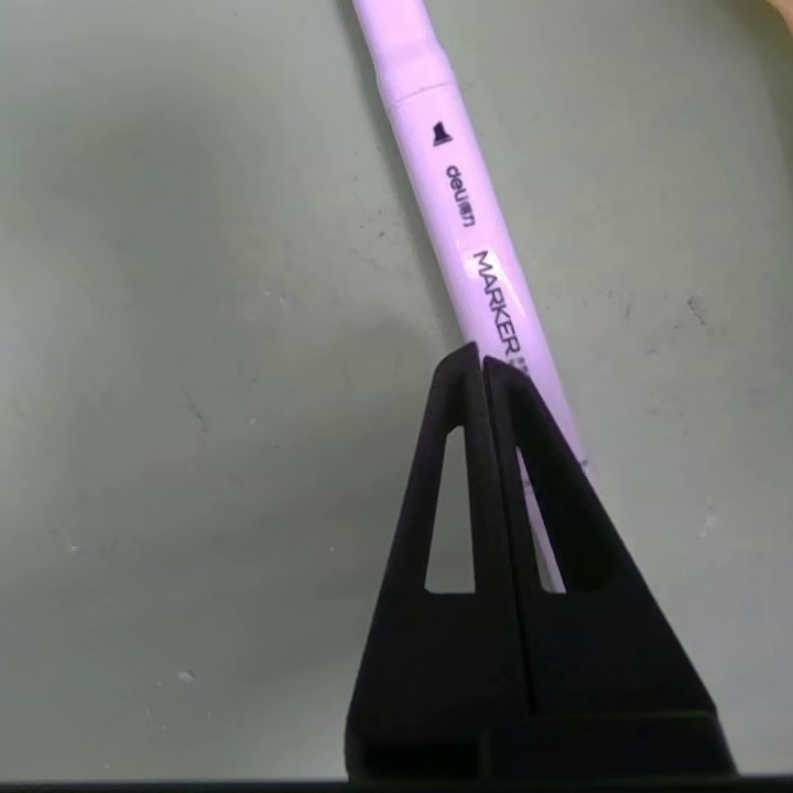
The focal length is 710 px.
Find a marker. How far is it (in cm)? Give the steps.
Position in the image: (470, 238)
Edges: (432, 245), (504, 220)
Size in the image = √((504 − 432)² + (245 − 220)²) = 76 px
Actual size ≈ 1.5 cm
Depth = focal length × actual size ÷ size in the image = 710 × 1.5 ÷ 76 = 14.0 cm
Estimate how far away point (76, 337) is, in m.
0.16
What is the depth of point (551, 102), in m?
0.15
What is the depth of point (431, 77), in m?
0.14
